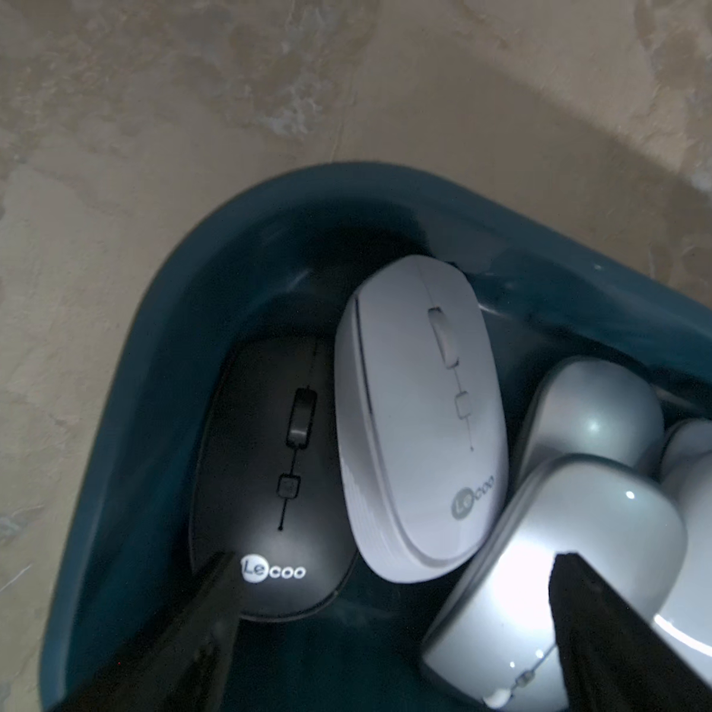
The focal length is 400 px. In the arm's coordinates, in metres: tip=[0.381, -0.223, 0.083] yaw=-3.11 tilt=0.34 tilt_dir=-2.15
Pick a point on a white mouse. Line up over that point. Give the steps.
White mouse: at (421, 426)
Where the gripper would land: (393, 542)
Gap right in the picture ≈ 0.009 m
Gap up in the picture ≈ 0.027 m
Picture right, in the arm's axes = (cos(yaw), sin(yaw)) = (cos(-3.11), sin(-3.11)) = (-1.000, -0.032)
Picture up, in the arm's axes = (-sin(yaw), cos(yaw)) = (0.032, -1.000)
Move = gap right × picture right + gap up × picture up = 0.009 × (-1.000, -0.032) + 0.027 × (0.032, -1.000) = (-0.008, -0.027) m
Target = tip + move = (0.381, -0.223) + (-0.008, -0.027) = (0.373, -0.250) m
Distance to move = √((-0.008)² + (-0.027)²) = 0.028 m
Lined up before moving (within 0.02 m)? 0.028 ≥ 0.02, so no
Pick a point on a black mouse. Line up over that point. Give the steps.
Black mouse: at (267, 510)
Where the gripper would land: (393, 542)
Gap right in the picture ≈ -0.034 m
Gap up in the picture ≈ -0.002 m
Picture right, in the arm's axes = (cos(yaw), sin(yaw)) = (cos(-3.11), sin(-3.11)) = (-1.000, -0.032)
Picture up, in the arm's axes = (-sin(yaw), cos(yaw)) = (0.032, -1.000)
Move = gap right × picture right + gap up × picture up = -0.034 × (-1.000, -0.032) + (-0.002) × (0.032, -1.000) = (0.034, 0.003) m
Target = tip + move = (0.381, -0.223) + (0.034, 0.003) = (0.415, -0.220) m
Distance to move = √(0.034² + 0.003²) = 0.034 m
Lined up before moving (within 0.02 m)? 0.034 ≥ 0.02, so no
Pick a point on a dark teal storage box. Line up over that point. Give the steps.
Dark teal storage box: at (322, 668)
Where the gripper would land: (393, 542)
Gap right in the picture ≈ -0.020 m
Gap up in the picture ≈ -0.072 m
Picture right, in the arm's axes = (cos(yaw), sin(yaw)) = (cos(-3.11), sin(-3.11)) = (-1.000, -0.032)
Picture up, in the arm's axes = (-sin(yaw), cos(yaw)) = (0.032, -1.000)
Move = gap right × picture right + gap up × picture up = -0.020 × (-1.000, -0.032) + (-0.072) × (0.032, -1.000) = (0.018, 0.073) m
Target = tip + move = (0.381, -0.223) + (0.018, 0.073) = (0.399, -0.150) m
Distance to move = √(0.018² + 0.073²) = 0.075 m
Lined up before moving (within 0.02 m)? 0.075 ≥ 0.02, so no
